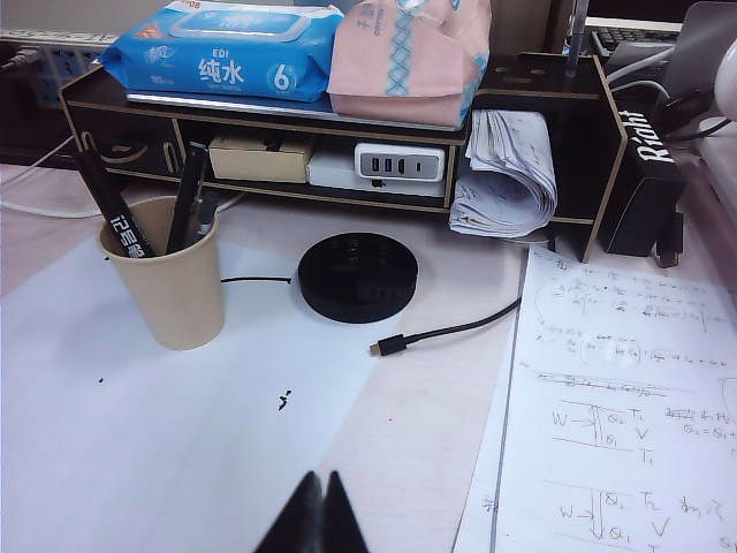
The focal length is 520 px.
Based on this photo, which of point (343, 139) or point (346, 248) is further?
point (343, 139)

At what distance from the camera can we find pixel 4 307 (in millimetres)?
423

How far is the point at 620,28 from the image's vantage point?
0.705 meters

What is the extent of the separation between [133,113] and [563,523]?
0.456 meters

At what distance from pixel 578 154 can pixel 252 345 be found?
1.161ft

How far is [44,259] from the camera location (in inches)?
18.59

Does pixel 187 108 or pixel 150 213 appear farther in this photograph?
pixel 187 108

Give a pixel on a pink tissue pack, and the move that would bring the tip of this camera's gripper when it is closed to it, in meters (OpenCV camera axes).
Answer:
(412,57), offset (0.038, -0.203, 0.305)

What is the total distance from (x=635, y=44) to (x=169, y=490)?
678 millimetres

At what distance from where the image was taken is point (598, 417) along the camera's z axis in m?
0.344

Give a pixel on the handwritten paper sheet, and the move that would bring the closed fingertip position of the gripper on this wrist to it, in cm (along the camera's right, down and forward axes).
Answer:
(621, 403), offset (17.4, 4.9, 25.7)

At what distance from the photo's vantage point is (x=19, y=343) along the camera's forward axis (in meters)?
0.393

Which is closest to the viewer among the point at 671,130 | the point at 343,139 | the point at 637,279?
the point at 637,279

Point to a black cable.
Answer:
[443,333]

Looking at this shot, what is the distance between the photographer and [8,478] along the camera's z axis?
12.17 inches

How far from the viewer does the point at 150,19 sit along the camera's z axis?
0.478 metres

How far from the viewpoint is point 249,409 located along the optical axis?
349mm

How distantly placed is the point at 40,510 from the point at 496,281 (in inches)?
14.02

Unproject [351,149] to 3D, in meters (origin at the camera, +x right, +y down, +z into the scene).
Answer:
(-0.022, -0.119, 0.496)

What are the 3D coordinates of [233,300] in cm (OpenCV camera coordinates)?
(-11.7, 2.1, 43.2)
